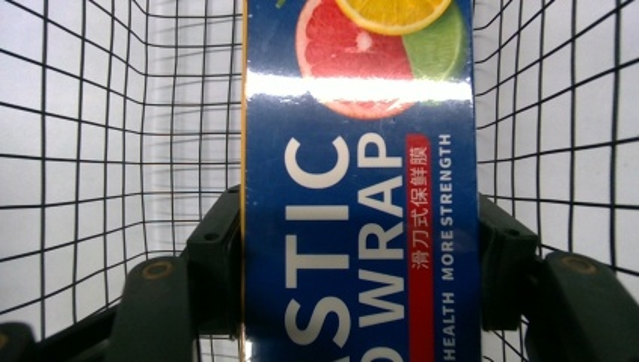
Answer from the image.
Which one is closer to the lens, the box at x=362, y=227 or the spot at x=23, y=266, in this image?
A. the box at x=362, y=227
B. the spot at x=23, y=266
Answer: A
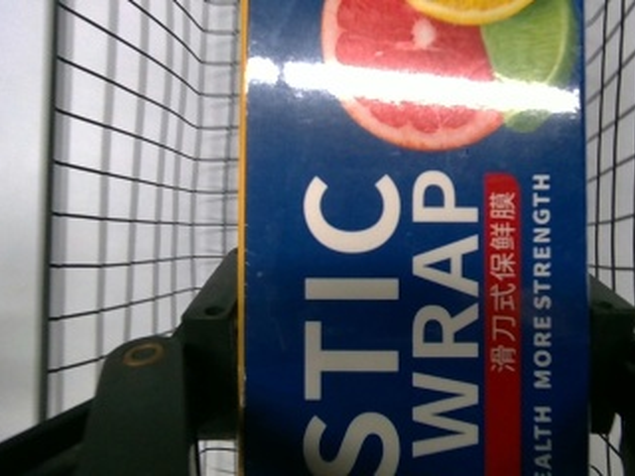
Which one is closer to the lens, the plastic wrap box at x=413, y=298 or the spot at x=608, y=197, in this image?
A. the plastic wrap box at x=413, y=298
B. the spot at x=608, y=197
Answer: A
